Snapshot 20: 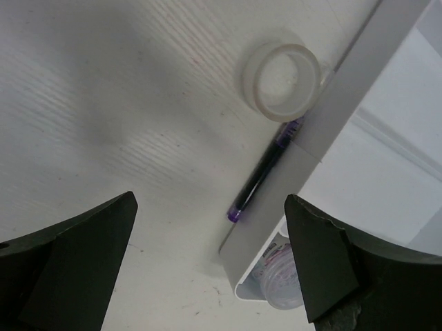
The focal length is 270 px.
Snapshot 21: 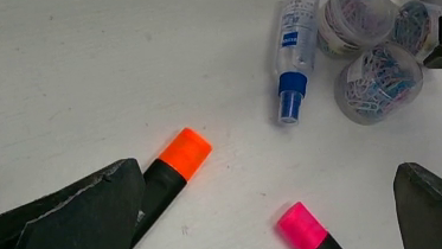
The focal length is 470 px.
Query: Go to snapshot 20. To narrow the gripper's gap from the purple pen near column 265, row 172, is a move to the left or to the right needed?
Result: Right.
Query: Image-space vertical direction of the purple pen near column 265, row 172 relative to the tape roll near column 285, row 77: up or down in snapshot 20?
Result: Down.
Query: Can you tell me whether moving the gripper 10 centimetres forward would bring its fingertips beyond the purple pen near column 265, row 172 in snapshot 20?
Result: Yes.
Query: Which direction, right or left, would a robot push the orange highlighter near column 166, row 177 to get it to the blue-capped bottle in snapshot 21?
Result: Right.
